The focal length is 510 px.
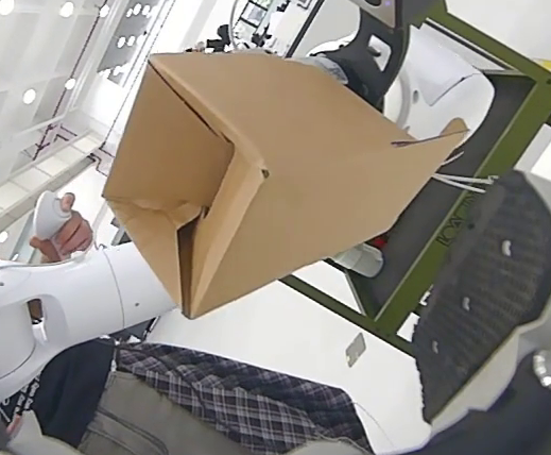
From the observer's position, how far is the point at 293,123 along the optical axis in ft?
0.668

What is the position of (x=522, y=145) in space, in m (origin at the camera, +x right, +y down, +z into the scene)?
(0.504, -0.168, 1.108)

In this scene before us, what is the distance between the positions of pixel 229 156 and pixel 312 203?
4.3 centimetres

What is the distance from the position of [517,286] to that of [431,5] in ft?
0.594

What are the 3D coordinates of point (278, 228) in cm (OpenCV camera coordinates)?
(-0.1, 0.1, 20.5)

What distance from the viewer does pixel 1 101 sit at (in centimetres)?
549.6

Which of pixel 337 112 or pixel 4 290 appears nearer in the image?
pixel 337 112

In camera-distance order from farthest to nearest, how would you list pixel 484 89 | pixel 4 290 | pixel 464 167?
1. pixel 464 167
2. pixel 4 290
3. pixel 484 89

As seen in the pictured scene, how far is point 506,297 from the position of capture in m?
0.093

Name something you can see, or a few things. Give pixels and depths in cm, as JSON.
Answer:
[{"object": "carton", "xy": [304, 168], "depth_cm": 18.2}]

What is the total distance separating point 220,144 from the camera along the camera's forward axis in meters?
0.219

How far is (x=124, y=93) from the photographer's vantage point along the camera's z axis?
6.084 m

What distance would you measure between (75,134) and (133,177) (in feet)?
21.792

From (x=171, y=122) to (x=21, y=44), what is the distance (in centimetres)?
604.9

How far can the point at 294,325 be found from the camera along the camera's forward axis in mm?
3230

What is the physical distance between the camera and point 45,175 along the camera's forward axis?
609.0cm

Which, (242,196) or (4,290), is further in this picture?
(4,290)

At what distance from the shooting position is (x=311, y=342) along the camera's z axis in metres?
2.925
